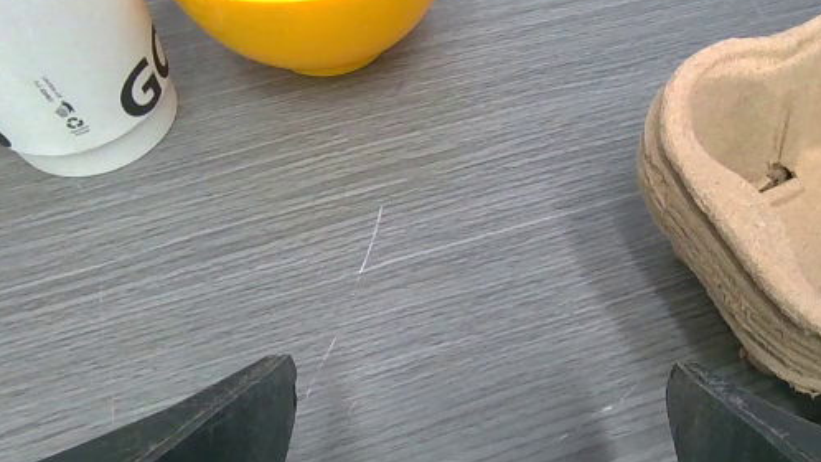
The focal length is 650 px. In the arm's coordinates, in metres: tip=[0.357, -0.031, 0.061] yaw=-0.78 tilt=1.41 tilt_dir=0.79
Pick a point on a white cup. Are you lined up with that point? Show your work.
White cup: at (63, 65)
Where the gripper would land if lowered vertically: (478, 449)
Gap right in the image: about -0.125 m
Gap up in the image: about 0.098 m
Image right, in the arm's axes = (cos(yaw), sin(yaw)) = (cos(-0.78), sin(-0.78)) = (0.711, -0.703)
Image up, in the arm's axes = (-sin(yaw), cos(yaw)) = (0.703, 0.711)
Move = gap right * image right + gap up * image up = -0.125 * (0.711, -0.703) + 0.098 * (0.703, 0.711) = (-0.020, 0.158) m
Goal = tip + move = (0.357, -0.031) + (-0.020, 0.158) = (0.337, 0.127) m
Distance to move = sqrt((-0.020)^2 + 0.158^2) = 0.159 m
Lined up (within 0.02 m)? 0.159 >= 0.02, so no
